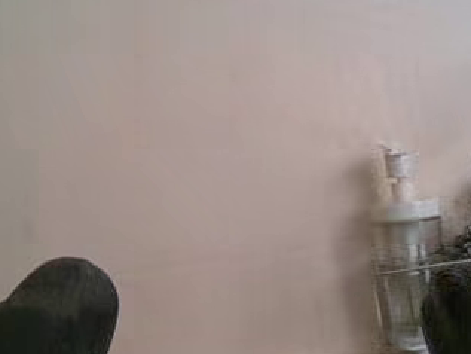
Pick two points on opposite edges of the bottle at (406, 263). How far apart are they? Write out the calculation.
Physical size ~ 15.6 cm
Edges: (406, 153), (406, 348)
Size in pixels = 348 - 153 = 195 px
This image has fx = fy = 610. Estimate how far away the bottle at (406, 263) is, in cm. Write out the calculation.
Distance from the camera = focal length * physical size / size in pixels = 610 * 15.6 / 195 = 48.8 cm
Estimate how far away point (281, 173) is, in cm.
54.5
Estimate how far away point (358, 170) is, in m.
0.539
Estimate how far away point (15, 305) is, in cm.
8.2
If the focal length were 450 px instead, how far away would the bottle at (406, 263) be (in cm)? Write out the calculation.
Distance from the camera = focal length * physical size / size in pixels = 450 * 15.6 / 195 = 36.0 cm
